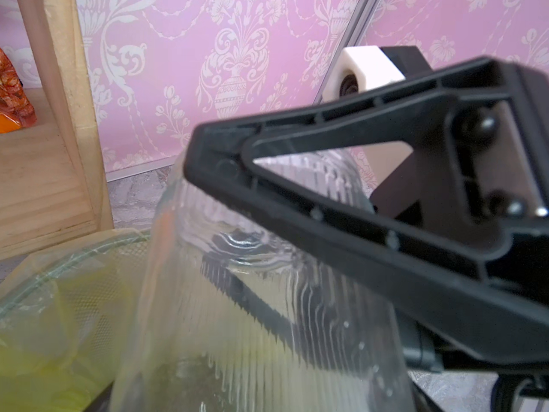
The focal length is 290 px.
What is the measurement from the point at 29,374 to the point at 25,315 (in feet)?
0.131

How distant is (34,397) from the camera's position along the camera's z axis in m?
0.170

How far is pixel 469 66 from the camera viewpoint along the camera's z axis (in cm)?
7.7

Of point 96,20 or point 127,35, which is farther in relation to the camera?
point 127,35

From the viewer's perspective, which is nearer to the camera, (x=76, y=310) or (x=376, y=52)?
(x=376, y=52)

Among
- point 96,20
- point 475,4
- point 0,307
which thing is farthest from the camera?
point 475,4

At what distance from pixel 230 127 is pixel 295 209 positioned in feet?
0.080

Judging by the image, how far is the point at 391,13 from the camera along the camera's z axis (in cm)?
68.3

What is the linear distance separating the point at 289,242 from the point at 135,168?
23.41 inches

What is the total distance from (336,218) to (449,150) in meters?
0.035

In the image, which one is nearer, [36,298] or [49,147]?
[36,298]

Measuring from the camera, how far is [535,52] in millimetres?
535

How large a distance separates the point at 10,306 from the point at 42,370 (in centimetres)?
5.3

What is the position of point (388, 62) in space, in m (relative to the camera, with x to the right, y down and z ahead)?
(0.054, -0.064, 0.145)

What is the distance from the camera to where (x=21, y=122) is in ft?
0.855

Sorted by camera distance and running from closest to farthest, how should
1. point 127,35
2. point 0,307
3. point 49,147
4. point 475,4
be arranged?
point 0,307 → point 49,147 → point 127,35 → point 475,4

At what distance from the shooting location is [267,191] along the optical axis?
6.6 cm

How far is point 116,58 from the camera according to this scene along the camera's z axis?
0.440 m

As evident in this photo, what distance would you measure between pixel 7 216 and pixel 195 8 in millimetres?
399

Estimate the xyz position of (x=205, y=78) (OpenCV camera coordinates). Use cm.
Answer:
(-13.7, -23.1, 56.8)

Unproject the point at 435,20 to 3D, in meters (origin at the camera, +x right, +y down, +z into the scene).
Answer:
(0.330, -0.355, 0.628)

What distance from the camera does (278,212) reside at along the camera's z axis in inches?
2.41

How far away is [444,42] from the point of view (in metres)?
0.628
